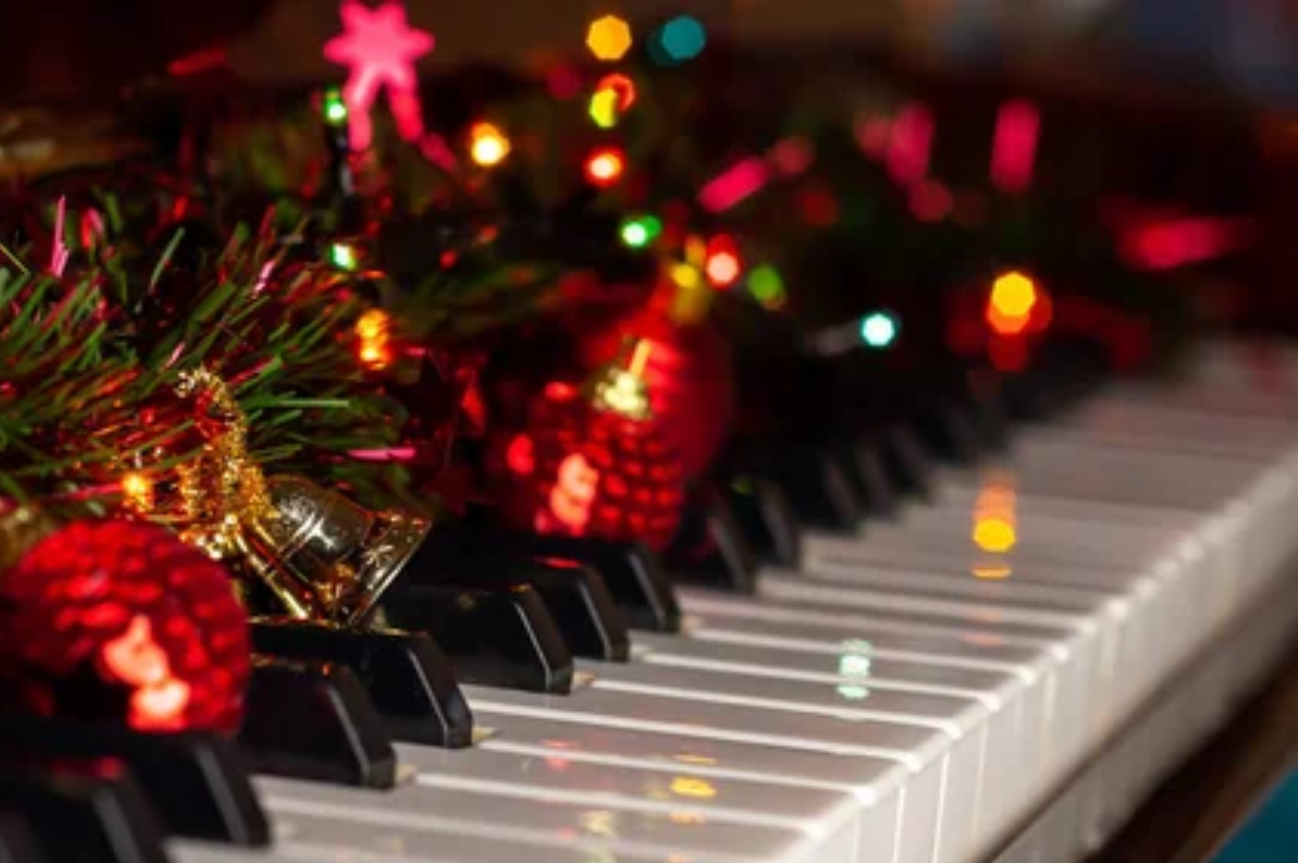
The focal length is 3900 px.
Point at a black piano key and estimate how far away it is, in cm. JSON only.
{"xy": [87, 747], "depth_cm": 38.2}
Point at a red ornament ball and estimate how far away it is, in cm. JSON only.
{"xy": [127, 624], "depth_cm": 39.1}
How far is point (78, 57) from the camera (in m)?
0.516
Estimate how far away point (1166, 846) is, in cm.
52.5
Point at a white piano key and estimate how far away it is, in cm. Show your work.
Pixel: (800, 732)
Endpoints: (473, 688), (972, 812)
Span in the image = √((972 - 473)² + (812 - 688)²) = 514 px
True span ≈ 5.8 cm
Depth = focal length × true span / span in the image = 3900 × 5.8 / 514 = 44.0 cm
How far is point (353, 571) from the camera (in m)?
0.446
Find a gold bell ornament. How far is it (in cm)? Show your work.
Pixel: (285, 522)
Endpoints: (180, 389), (380, 593)
Span in the image = √((380 - 180)² + (593 - 389)²) = 286 px
True span ≈ 3.3 cm
Depth = focal length × true span / span in the image = 3900 × 3.3 / 286 = 45.0 cm
